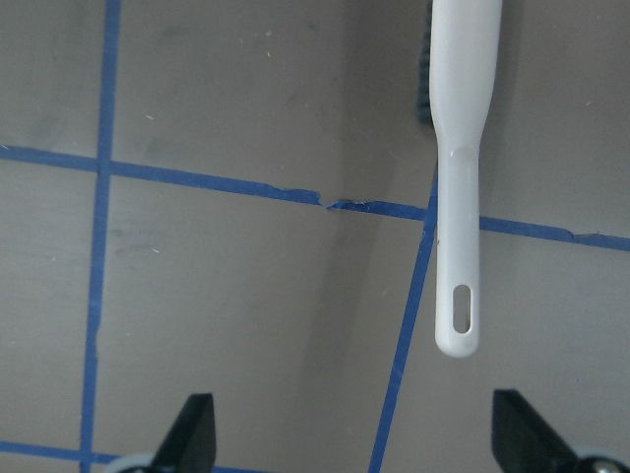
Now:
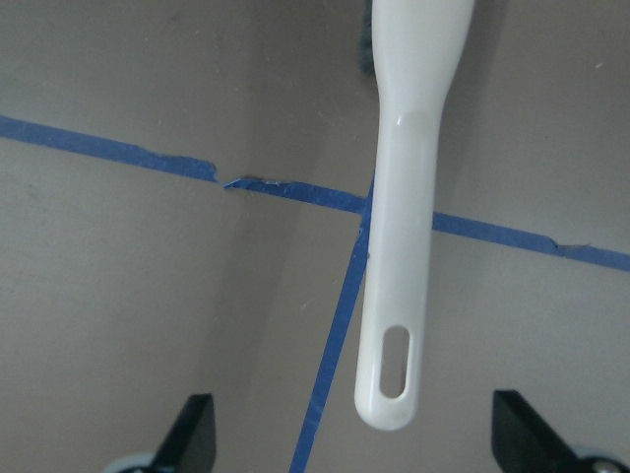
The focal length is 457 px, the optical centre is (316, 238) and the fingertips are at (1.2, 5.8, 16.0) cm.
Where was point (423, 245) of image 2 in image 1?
[475, 233]
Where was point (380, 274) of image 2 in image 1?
[447, 253]
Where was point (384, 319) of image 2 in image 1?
[452, 281]
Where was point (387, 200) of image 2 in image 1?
[448, 205]
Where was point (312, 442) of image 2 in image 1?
[395, 402]
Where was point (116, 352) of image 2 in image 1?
[249, 335]
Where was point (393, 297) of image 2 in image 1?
[457, 266]
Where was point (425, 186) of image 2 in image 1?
[473, 195]
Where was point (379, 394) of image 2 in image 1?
[453, 331]
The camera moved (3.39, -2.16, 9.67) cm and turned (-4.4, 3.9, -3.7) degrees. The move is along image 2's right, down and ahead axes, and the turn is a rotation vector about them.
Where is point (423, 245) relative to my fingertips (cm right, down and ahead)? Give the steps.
Same point in image 1: (475, 233)
Lens distortion: small
Without the rotation = (475, 233) rotated by (4.4, -3.9, 3.7) degrees = (442, 207)
Parallax in y = 207 - 245 = -38 px
Pixels from centre = 207 - 238 = -31 px
Depth = (focal length · move down - pixels from centre · move ahead) / parallax = (457 · (-2.16) - (-31) · 9.67) / (-38) = (-987.12 - (-299.77)) / (-38) = -687.35 / (-38) = 18.1 cm
Right of the camera = (x - centre x) · depth / focal length = (423 - 316) · 18.1 / 457 = 4.2 cm
Down from the camera = (y - centre y) · depth / focal length = (245 - 238) · 18.1 / 457 = 0.3 cm
Offset = (right, down, depth) - fingertips = (4.2, 0.3, 18.1) - (1.2, 5.8, 16.0) = (3.0, -5.5, 2.1) cm
Between the fingers? no
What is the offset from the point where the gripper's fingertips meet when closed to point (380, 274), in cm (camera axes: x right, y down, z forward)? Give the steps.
Same point in image 1: (447, 253)
Lens distortion: small
Without the rotation = (447, 253) rotated by (4.4, -3.9, 3.7) degrees = (414, 225)
Parallax in y = 225 - 274 = -49 px
Pixels from centre = 225 - 238 = -13 px
Depth = (focal length · move down - pixels from centre · move ahead) / parallax = (457 · (-2.16) - (-13) · 9.67) / (-49) = (-987.12 - (-125.71)) / (-49) = -861.41 / (-49) = 17.6 cm
Right of the camera = (x - centre x) · depth / focal length = (380 - 316) · 17.6 / 457 = 2.5 cm
Down from the camera = (y - centre y) · depth / focal length = (274 - 238) · 17.6 / 457 = 1.4 cm
Offset = (right, down, depth) - fingertips = (2.5, 1.4, 17.6) - (1.2, 5.8, 16.0) = (1.3, -4.4, 1.6) cm
Between the fingers? no
